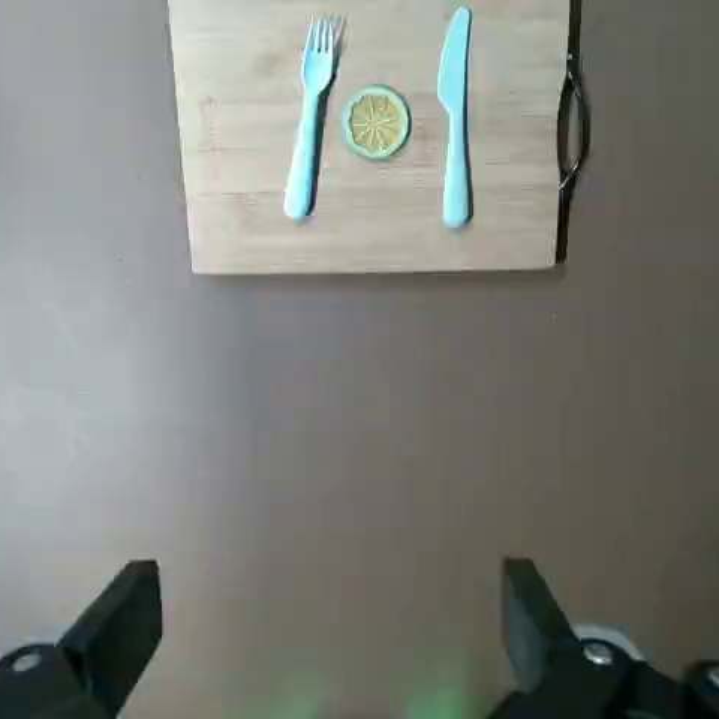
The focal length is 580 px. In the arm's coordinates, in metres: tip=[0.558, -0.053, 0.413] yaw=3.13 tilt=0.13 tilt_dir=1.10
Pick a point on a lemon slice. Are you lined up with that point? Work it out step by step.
Lemon slice: pixel (376, 113)
Spot straight below the gripper: (384, 320)
Gap right in the picture ≈ -0.006 m
Gap up in the picture ≈ 0.182 m
Picture right, in the arm's axes = (cos(yaw), sin(yaw)) = (cos(3.13), sin(3.13)) = (-1.000, 0.012)
Picture up, in the arm's axes = (-sin(yaw), cos(yaw)) = (-0.012, -1.000)
Move = gap right * picture right + gap up * picture up = -0.006 * (-1.000, 0.012) + 0.182 * (-0.012, -1.000) = (0.004, -0.182) m
Target = tip + move = (0.558, -0.053) + (0.004, -0.182) = (0.562, -0.235) m
Distance to move = sqrt(0.004^2 + (-0.182)^2) = 0.182 m
Lined up (within 0.02 m)? 0.182 >= 0.02, so no
